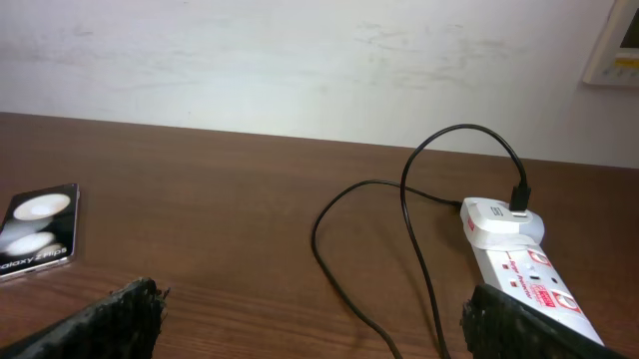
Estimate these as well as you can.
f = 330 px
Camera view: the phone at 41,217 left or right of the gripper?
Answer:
Left
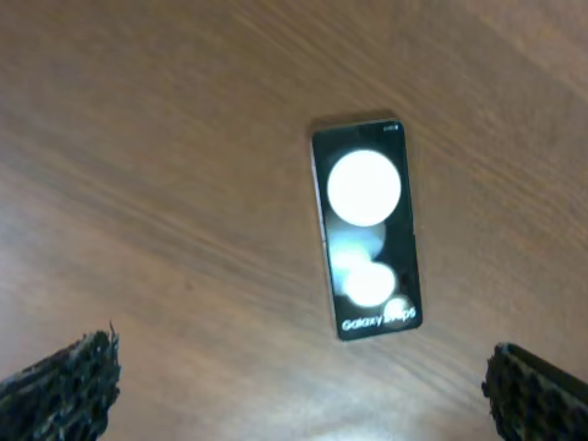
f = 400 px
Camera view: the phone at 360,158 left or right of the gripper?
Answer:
Right
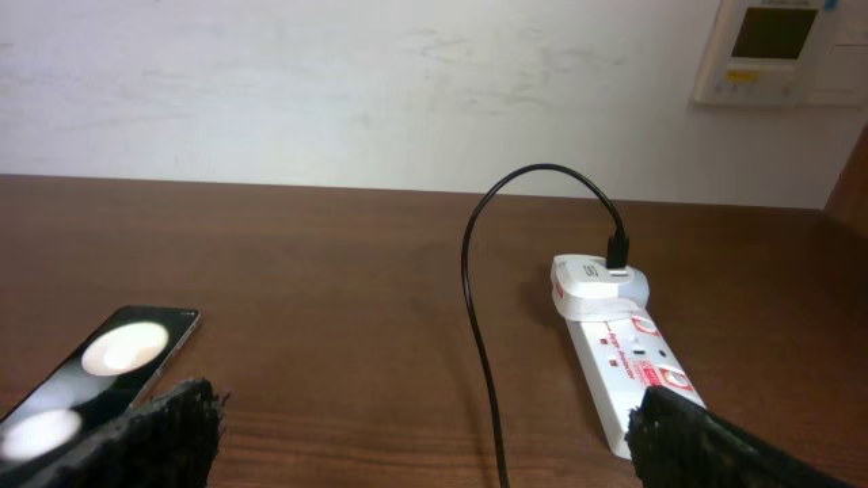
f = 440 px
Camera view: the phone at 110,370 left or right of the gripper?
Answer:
Left
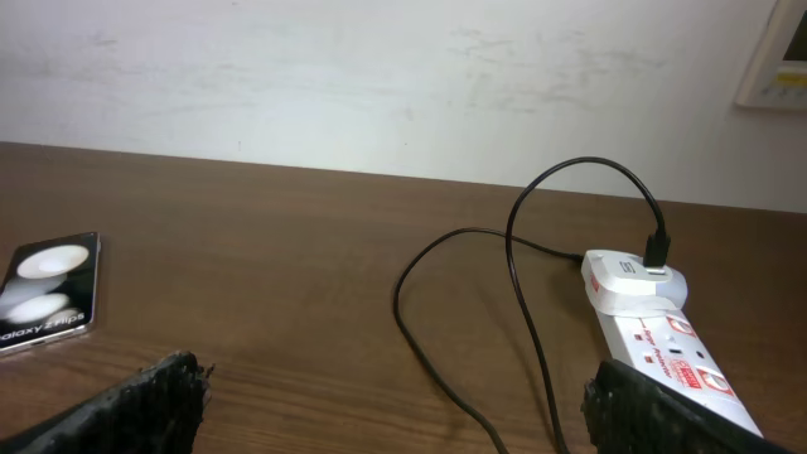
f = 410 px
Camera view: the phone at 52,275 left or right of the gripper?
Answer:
Left
